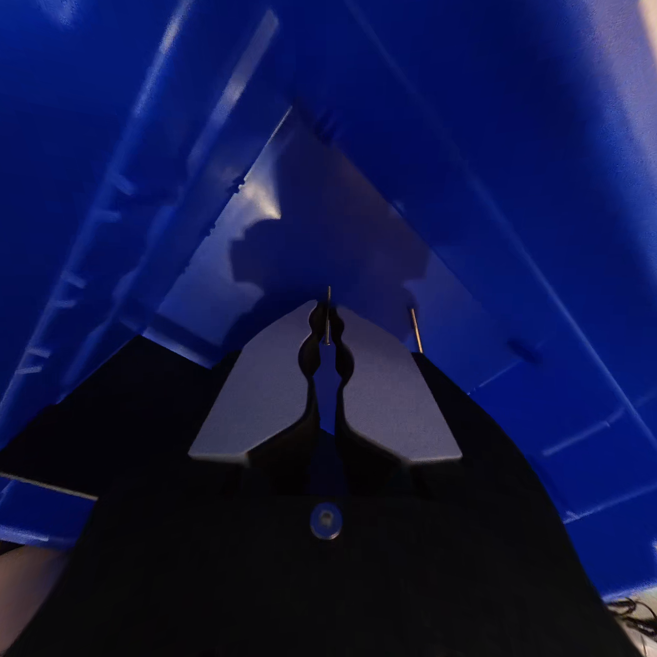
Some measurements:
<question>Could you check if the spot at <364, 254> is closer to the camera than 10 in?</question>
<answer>yes</answer>
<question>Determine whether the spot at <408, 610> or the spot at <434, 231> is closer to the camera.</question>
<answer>the spot at <408, 610></answer>
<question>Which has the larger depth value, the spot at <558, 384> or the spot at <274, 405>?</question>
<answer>the spot at <558, 384></answer>
